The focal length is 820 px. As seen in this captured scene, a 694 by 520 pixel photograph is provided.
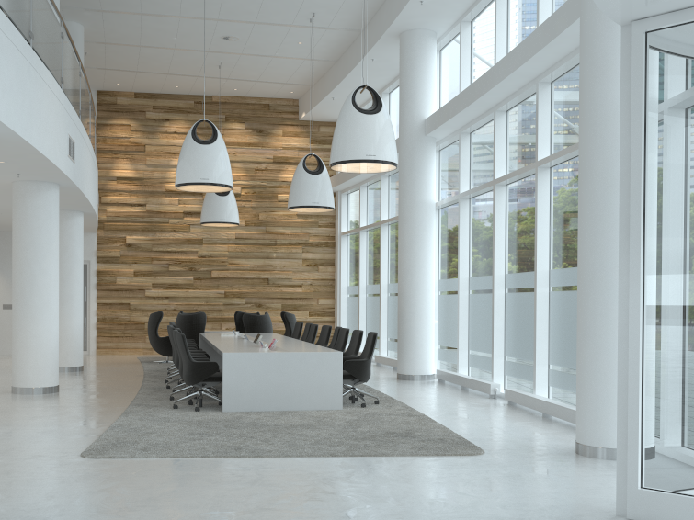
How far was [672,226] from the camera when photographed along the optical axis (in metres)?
5.05

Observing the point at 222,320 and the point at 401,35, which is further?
the point at 222,320

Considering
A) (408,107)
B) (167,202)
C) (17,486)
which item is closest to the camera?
(17,486)

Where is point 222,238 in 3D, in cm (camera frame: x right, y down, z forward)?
(-322, -55, 2112)

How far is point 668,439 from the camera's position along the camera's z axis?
196 inches

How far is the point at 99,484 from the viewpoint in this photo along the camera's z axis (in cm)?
587

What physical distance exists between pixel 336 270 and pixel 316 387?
1147 cm

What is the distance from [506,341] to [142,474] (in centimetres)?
707

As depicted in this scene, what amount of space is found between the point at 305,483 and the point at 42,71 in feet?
20.7

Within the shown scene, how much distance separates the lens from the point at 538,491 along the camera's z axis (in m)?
5.83

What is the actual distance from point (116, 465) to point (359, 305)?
529 inches

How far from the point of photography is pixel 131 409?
9973 millimetres

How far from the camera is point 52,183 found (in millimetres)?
11920

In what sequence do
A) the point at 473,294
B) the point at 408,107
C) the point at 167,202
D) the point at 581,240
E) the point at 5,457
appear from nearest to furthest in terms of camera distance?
the point at 5,457 → the point at 581,240 → the point at 473,294 → the point at 408,107 → the point at 167,202

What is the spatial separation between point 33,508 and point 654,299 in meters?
4.17

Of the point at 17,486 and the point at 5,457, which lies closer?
the point at 17,486

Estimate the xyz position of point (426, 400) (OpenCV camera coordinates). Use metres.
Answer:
(1.12, 1.97, 11.38)

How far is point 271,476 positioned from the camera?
20.5 ft

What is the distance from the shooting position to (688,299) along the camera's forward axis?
16.3 feet

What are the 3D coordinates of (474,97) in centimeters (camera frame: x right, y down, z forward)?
(185, -234, 1207)

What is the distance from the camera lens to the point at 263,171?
21421 mm

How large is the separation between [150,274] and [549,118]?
1278 cm

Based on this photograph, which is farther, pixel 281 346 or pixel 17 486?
pixel 281 346
